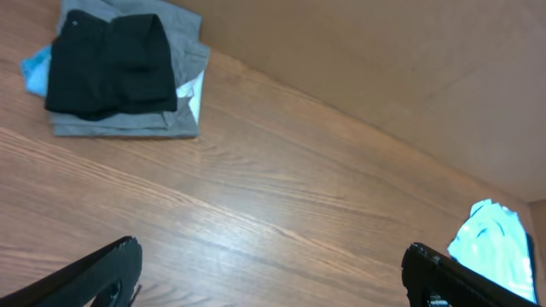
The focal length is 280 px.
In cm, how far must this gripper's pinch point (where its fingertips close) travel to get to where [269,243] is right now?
49.9

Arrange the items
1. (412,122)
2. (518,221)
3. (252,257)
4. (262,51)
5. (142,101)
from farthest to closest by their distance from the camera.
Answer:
(518,221)
(412,122)
(262,51)
(252,257)
(142,101)

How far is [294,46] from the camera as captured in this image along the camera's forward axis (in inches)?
24.90

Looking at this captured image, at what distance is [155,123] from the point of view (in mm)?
522

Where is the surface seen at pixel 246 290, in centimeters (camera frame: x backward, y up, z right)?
(-52.0, -25.7, -5.3)

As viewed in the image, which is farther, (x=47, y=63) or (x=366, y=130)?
(x=366, y=130)

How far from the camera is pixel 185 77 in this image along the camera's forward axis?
565 mm

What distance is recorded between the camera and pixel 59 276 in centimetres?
6.4

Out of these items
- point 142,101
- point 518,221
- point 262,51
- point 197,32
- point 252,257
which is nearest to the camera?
point 142,101

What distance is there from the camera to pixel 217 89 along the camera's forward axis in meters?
0.661

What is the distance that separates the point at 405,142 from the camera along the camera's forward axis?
2.785 feet

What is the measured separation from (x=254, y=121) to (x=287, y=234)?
10.75 inches

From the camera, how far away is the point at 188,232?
0.518 metres

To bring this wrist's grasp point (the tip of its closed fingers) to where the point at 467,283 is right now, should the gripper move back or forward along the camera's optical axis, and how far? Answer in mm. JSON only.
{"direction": "back", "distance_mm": 30}

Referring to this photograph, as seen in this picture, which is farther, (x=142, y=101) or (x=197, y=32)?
(x=197, y=32)

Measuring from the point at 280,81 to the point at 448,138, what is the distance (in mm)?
504

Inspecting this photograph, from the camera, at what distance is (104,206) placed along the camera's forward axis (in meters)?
0.481

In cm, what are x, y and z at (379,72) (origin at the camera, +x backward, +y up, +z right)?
(-64.2, 18.9, 24.4)

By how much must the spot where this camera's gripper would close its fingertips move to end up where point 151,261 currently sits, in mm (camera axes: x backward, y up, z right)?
(-383, -152, -212)

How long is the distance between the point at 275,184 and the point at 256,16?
0.366 m

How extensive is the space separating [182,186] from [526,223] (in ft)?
3.701

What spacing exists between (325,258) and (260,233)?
0.523 feet

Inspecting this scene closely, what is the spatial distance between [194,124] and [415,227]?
0.626 meters

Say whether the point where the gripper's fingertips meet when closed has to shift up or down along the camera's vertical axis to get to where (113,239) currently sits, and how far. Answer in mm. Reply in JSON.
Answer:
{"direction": "down", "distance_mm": 111}

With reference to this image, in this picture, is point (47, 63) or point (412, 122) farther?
point (412, 122)

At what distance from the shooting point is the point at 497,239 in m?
0.827

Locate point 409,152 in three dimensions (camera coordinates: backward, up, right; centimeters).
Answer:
(-84.4, 0.6, 41.5)
